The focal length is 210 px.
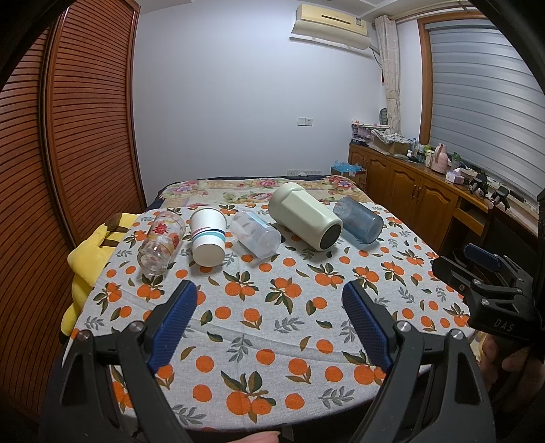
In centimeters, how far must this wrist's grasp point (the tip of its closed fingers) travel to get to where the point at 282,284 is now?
18.2

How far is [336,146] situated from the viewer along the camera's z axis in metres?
2.313

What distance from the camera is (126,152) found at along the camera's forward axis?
0.979 metres

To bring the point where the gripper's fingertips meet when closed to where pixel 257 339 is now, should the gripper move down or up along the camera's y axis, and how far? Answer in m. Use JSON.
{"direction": "down", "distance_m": 0.099}

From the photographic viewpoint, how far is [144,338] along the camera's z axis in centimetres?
6.2

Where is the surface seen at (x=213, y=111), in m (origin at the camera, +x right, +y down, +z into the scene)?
(-0.598, -1.203, 1.899)

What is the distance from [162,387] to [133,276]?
0.657ft

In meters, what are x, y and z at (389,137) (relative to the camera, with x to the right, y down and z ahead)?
(1.115, -0.830, 1.611)

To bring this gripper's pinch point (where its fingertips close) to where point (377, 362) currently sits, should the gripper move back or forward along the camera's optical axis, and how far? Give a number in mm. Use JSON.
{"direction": "back", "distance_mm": 68}

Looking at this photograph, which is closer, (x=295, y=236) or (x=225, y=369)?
(x=225, y=369)

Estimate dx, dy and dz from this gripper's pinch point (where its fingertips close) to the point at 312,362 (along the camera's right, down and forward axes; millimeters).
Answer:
(47, 117, 64)

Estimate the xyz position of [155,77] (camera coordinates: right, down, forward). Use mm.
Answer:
(-1216, -1580, 1546)

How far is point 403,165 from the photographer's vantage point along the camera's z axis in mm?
1480

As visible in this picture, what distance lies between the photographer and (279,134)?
2.150 m

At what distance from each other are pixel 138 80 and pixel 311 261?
8.198 feet

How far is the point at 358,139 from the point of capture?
2147 millimetres

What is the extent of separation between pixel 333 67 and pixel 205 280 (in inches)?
100.34

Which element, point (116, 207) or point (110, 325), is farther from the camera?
point (116, 207)

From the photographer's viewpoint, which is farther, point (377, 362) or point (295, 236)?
point (295, 236)

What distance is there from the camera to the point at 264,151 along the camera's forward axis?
2227 mm

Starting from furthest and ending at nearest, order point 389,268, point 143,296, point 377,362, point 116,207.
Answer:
point 116,207
point 389,268
point 143,296
point 377,362

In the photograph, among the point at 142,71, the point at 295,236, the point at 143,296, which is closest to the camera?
the point at 143,296

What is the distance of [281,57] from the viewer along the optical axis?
5.531ft

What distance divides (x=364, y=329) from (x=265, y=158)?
7.659 ft

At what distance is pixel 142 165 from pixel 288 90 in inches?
72.57

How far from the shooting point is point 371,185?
1.993 meters

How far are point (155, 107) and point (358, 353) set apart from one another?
2484 millimetres
